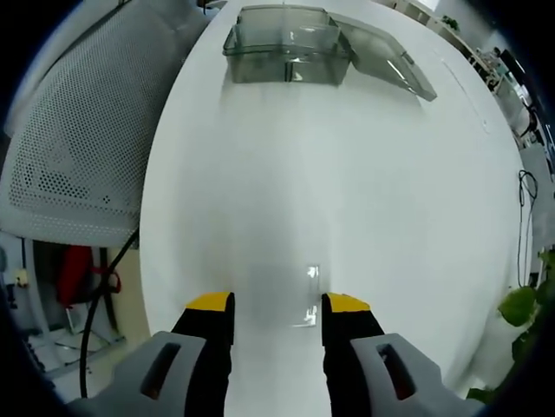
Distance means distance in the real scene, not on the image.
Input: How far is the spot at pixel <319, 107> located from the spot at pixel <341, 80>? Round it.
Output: 4 cm
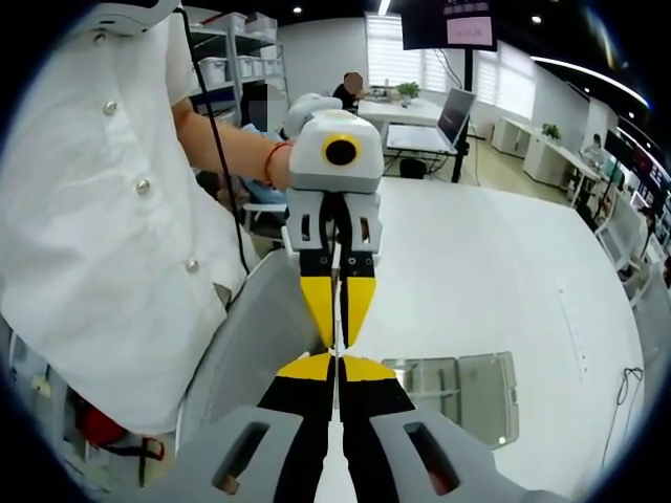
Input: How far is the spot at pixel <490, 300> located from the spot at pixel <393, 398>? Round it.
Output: 43 cm
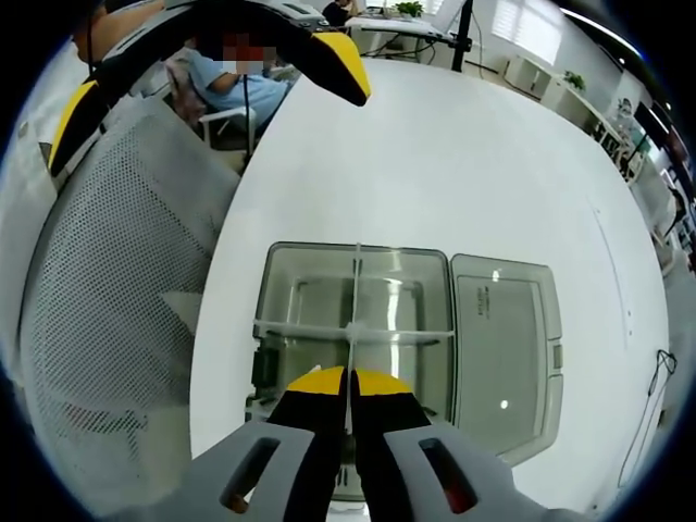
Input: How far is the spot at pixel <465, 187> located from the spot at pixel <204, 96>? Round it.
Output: 98 cm
